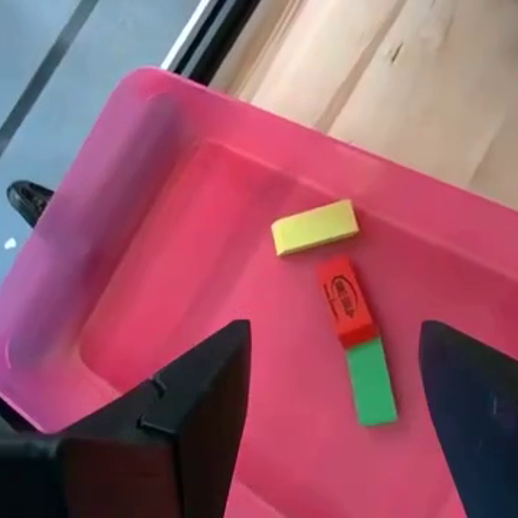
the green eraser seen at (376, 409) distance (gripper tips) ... 5.5 inches.
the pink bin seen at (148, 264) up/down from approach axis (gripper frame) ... 1.9 inches down.
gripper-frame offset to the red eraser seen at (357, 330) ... 0.7 inches right, then 2.3 inches down, then 4.7 inches forward.
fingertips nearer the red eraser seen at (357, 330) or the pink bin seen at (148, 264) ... The red eraser.
